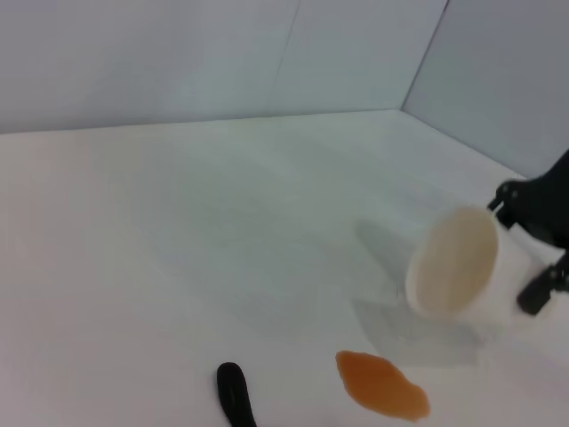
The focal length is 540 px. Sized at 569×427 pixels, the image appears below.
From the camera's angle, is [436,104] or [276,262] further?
[436,104]

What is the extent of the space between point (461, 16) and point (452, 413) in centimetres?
70.9

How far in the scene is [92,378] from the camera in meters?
0.273

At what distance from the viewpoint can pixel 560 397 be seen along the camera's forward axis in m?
0.401

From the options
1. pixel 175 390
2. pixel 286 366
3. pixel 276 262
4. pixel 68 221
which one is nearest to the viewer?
pixel 175 390

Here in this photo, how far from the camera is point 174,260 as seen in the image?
14.85 inches

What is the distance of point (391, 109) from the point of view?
0.945 m

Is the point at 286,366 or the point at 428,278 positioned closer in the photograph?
the point at 286,366

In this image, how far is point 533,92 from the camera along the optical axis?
824 millimetres

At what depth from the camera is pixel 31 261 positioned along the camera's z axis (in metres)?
0.329

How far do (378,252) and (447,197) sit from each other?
0.230 m

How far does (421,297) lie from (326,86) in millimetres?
442

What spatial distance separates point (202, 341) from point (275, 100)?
1.431ft

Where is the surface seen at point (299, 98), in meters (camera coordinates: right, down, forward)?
(0.028, -0.159, 0.731)

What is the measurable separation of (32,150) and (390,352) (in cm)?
31.5

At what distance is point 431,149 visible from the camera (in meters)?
0.838

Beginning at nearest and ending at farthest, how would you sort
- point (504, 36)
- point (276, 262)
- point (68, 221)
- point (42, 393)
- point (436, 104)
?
point (42, 393)
point (68, 221)
point (276, 262)
point (504, 36)
point (436, 104)

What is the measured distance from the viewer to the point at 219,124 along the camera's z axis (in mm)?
622

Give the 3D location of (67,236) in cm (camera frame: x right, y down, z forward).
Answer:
(-13.9, 1.3, 36.0)

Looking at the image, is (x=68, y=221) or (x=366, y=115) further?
(x=366, y=115)

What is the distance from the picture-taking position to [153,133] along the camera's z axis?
21.15 inches

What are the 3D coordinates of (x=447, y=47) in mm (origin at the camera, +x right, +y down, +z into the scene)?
(276, -276, 894)

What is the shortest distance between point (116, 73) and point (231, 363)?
31.7 cm
